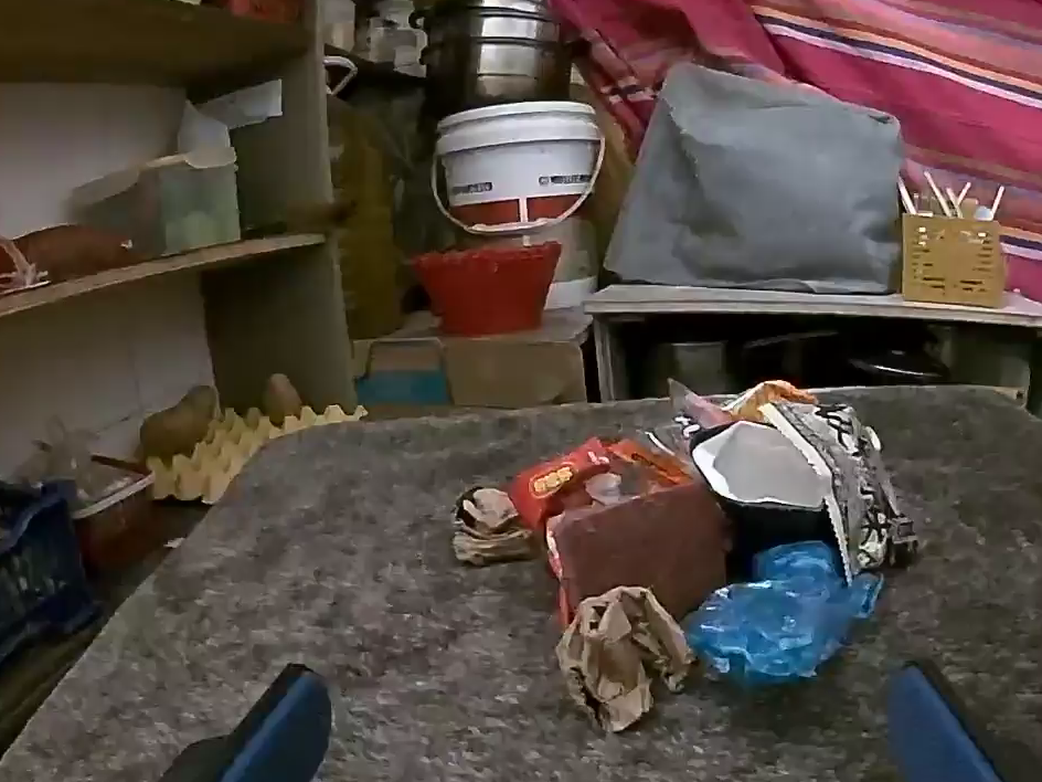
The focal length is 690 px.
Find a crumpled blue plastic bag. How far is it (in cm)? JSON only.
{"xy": [775, 609], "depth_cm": 23.7}
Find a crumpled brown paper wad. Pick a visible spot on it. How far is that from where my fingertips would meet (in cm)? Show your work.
Where the fingertips would meet: pixel (603, 658), depth ≈ 13.1 cm
Crumpled brown paper wad: pixel (623, 653), depth ≈ 26.0 cm
Ahead = object depth − fingertip depth = 26.0 − 13.1 = 12.9 cm
Right of the fingertips ≈ 0.7 cm
Down from the fingertips ≈ 3.2 cm
Total distance = √(ahead² + right² + down²) = √(12.9² + 0.7² + 3.2²) = 13.3 cm
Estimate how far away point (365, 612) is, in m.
0.345
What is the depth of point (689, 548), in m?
0.325
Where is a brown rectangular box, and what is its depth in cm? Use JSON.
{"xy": [637, 537], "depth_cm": 31.0}
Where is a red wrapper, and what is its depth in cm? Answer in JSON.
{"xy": [565, 477], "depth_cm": 31.5}
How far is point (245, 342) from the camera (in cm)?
94.0
